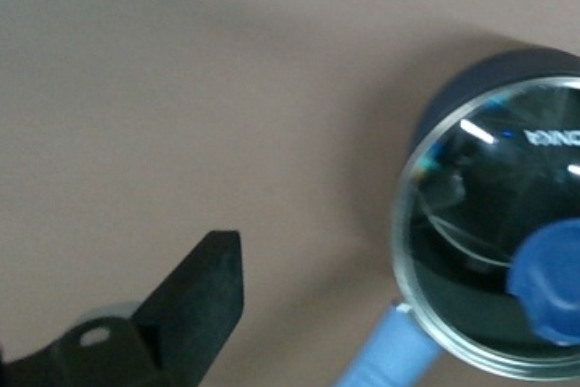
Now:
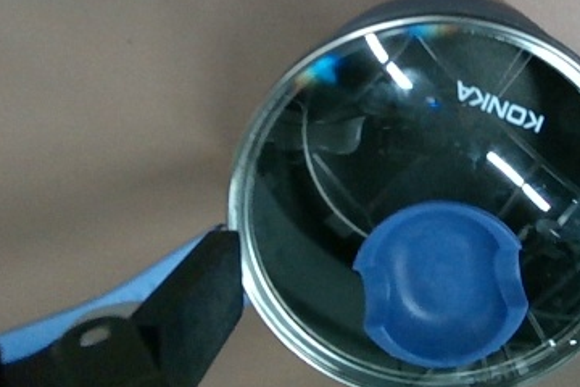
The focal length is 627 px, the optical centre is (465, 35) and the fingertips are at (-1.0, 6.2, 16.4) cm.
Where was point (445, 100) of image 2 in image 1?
[522, 148]
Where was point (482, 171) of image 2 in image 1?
[570, 185]
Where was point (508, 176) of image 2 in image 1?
out of view
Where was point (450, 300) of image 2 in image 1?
out of view
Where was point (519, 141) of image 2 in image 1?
out of view
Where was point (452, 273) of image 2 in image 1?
out of view
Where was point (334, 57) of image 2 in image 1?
[432, 150]
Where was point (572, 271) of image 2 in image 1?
out of view
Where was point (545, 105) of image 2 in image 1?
out of view
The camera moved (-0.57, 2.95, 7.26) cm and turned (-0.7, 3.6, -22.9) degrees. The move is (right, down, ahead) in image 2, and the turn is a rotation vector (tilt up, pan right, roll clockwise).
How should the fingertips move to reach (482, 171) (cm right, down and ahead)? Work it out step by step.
In image 1: (570, 185)
Lens distortion: small
Without the rotation = (570, 185) rotated by (0.7, -3.6, 22.9) degrees = (466, 197)
Parallax in y = 197 − 171 = 26 px
Pixels from centre = 197 − 35 = 162 px
Depth = (focal length × move down − pixels from centre × move ahead) / parallax = (627 × 2.95 − 162 × 7.26) / 26 = (1849.65 − 1176.12) / 26 = 673.53 / 26 = 25.9 cm
Right of the camera = (x − centre x) × depth / focal length = (482 − 465) × 25.9 / 627 = 0.7 cm
Down from the camera = (y − centre y) × depth / focal length = (171 − 35) × 25.9 / 627 = 5.6 cm
Offset = (right, down, depth) − fingertips = (0.7, 5.6, 25.9) − (-1.0, 6.2, 16.4) = (1.7, -0.6, 9.5) cm
Is that point where the fingertips would close? no
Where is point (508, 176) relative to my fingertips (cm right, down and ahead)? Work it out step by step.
In image 1: out of view, so can't triangulate
Depth ≈ 26.4 cm
Right of the camera = (x − centre x) × depth / focal length = (508 − 465) × 26.4 / 627 = 1.8 cm
Down from the camera = (y − centre y) × depth / focal length = (176 − 35) × 26.4 / 627 = 5.9 cm
Offset = (right, down, depth) − fingertips = (1.8, 5.9, 26.4) − (-1.0, 6.2, 16.4) = (2.8, -0.3, 10.0) cm
Is that point where the fingertips would close? no
